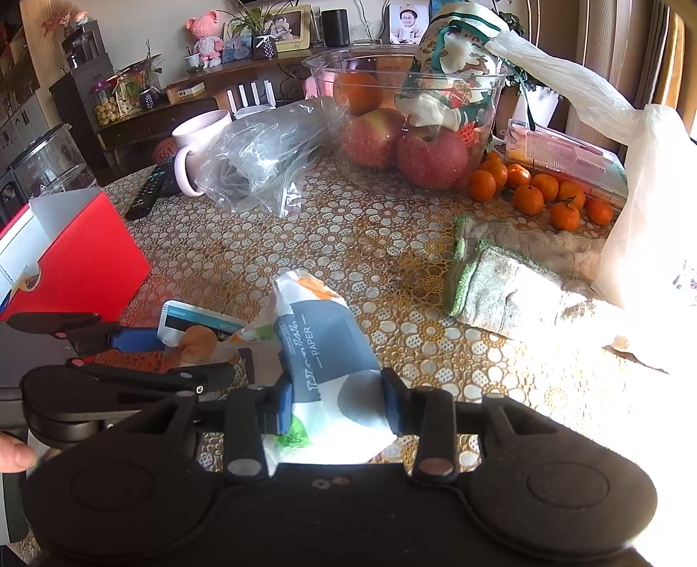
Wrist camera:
1. Looking from the camera, how much further away is the spot at pixel [282, 133] than the soft tissue pack at [325, 349] (cm)?
18.9 centimeters
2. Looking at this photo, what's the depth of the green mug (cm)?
I can't spot any green mug.
